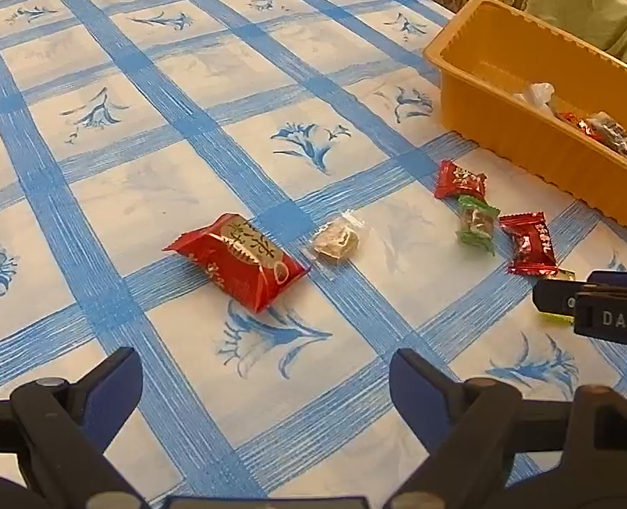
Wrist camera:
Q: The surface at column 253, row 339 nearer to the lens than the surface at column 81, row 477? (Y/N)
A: N
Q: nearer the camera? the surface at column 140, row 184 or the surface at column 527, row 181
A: the surface at column 140, row 184
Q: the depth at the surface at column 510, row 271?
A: approx. 31.9 centimeters
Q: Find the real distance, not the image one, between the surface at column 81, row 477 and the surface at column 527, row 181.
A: approx. 38.9 centimeters
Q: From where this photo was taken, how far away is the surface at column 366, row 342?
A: approx. 27.1 centimeters
